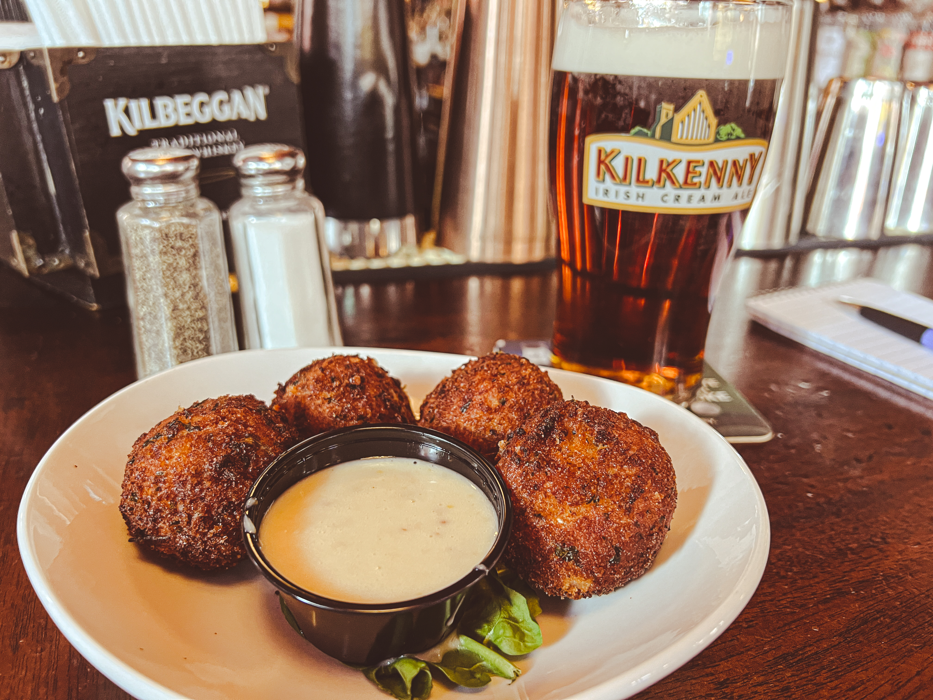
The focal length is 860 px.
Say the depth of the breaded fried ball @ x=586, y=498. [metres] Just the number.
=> 0.226
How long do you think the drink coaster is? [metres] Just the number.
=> 0.106
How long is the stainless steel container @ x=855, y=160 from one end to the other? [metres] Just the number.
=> 0.102
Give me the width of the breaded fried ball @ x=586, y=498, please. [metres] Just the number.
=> 0.052
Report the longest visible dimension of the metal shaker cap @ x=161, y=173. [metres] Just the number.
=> 0.028
